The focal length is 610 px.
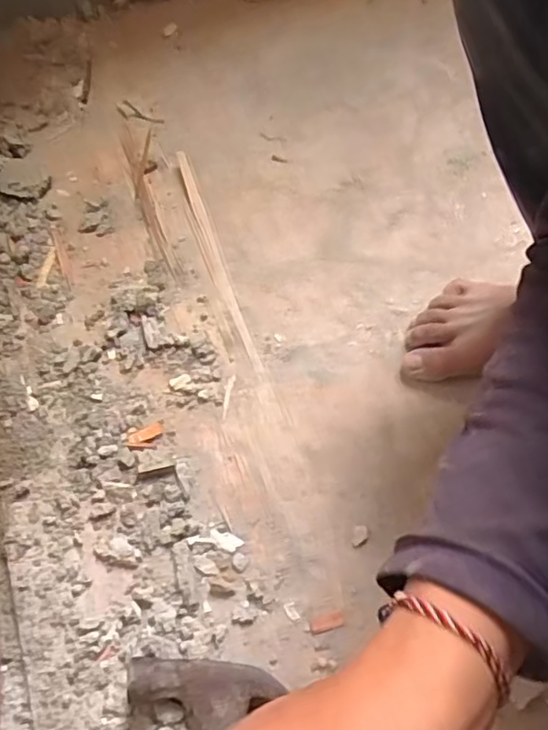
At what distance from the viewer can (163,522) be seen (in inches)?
18.64

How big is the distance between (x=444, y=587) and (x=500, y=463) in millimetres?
56

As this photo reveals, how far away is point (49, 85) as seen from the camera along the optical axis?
0.678 metres

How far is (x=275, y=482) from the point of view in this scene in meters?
0.493

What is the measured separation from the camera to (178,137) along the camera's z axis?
0.639m

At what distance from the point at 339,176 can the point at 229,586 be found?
0.409 m

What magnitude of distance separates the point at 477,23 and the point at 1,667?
0.525 meters

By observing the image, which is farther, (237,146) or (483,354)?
(237,146)

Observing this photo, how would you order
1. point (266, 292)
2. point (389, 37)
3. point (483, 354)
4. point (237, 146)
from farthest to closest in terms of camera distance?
point (389, 37), point (237, 146), point (266, 292), point (483, 354)

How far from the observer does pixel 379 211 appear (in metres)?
0.609

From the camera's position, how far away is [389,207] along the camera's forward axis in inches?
24.04

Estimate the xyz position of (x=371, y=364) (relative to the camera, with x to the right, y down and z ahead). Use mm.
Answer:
(84, -1, 532)

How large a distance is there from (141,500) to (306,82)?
491mm

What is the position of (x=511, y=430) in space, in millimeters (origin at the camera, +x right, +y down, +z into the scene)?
(97, 27, 256)

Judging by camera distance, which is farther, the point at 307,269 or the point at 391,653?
the point at 307,269

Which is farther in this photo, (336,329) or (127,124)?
(127,124)

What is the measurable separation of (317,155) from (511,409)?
1.466ft

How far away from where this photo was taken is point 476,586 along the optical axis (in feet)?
0.691

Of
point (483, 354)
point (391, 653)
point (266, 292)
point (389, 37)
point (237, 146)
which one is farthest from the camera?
point (389, 37)

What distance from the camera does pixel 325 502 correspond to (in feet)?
1.585

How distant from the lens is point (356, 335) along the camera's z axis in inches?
21.48

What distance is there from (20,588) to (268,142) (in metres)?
0.480

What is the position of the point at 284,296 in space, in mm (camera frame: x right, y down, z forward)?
(9, -63, 561)
